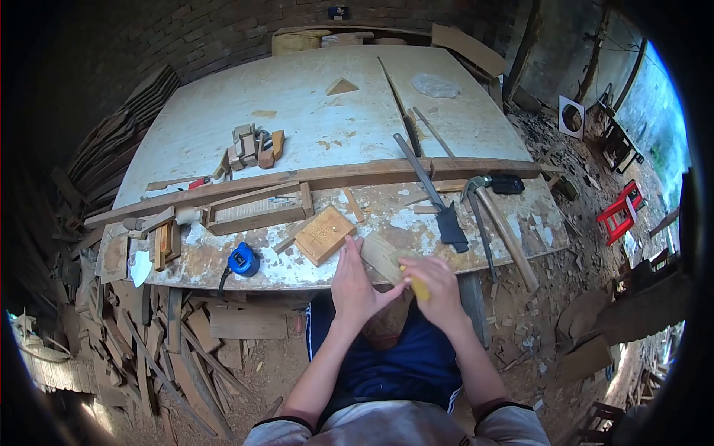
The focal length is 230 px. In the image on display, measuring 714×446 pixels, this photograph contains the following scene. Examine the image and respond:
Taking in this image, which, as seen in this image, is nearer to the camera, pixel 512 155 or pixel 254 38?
pixel 512 155

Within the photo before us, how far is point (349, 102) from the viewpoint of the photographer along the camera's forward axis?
706 millimetres

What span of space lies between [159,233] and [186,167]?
285 mm

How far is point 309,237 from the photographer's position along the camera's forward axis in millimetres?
441

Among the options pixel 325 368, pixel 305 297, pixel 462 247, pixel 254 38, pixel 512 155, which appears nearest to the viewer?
pixel 325 368

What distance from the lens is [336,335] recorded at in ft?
1.29

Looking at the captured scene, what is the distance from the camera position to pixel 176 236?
1.567ft

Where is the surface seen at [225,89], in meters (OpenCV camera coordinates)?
(-0.617, -0.654, 0.849)

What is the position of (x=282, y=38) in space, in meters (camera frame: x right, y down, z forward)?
(-0.483, -1.297, 1.154)

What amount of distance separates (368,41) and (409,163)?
5.277ft

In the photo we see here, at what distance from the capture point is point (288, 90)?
30.43 inches

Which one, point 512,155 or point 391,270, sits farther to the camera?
point 512,155

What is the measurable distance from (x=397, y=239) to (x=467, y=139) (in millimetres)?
419

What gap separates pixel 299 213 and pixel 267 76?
83.5cm

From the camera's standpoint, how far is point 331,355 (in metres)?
0.38

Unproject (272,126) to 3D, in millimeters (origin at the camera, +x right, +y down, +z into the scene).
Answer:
(-256, -317, 663)

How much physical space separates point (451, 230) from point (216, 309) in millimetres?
1182

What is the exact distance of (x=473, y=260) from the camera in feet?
1.45

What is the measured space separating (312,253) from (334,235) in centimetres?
5.5

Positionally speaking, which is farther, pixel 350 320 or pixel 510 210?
pixel 510 210

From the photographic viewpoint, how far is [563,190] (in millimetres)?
1357

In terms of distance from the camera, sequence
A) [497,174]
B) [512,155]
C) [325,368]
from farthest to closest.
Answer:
[512,155], [497,174], [325,368]

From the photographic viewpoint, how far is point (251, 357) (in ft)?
3.31
